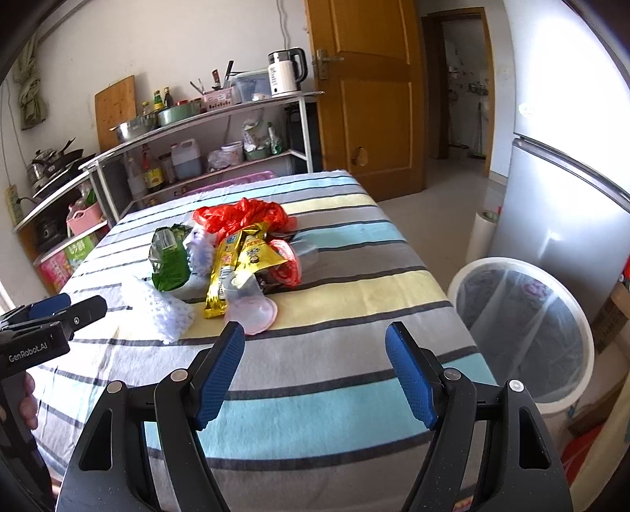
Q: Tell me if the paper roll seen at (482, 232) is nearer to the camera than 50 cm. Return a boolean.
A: false
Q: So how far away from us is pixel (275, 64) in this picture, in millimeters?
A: approx. 793 mm
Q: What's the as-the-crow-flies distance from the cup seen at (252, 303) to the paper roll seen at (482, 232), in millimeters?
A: approx. 1001 mm
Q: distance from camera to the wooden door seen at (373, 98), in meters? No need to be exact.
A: approx. 1.13 m
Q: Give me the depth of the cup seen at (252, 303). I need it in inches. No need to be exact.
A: approx. 8 in
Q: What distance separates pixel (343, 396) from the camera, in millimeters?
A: approx. 140 mm
